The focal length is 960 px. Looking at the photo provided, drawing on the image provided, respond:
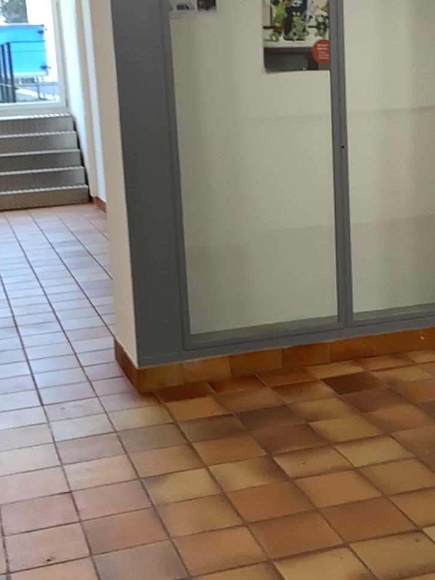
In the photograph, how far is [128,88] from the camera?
4.30m

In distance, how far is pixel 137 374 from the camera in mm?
4664

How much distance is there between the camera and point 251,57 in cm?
481

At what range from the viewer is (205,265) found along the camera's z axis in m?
4.95

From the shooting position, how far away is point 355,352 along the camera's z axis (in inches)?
190

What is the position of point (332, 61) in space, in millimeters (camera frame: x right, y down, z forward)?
(546, -1082, 4503)

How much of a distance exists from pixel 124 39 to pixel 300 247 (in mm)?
1419

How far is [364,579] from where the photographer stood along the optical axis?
283 centimetres

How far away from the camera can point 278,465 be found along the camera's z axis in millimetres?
3658

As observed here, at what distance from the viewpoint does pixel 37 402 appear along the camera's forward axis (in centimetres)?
446

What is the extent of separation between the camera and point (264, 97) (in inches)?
192

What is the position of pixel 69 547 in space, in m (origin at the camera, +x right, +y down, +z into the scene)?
(-0.47, 0.81, 3.12)

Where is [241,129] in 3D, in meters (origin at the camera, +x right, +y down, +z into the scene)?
(0.12, -0.82, 4.87)

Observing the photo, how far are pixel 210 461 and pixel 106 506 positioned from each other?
500mm
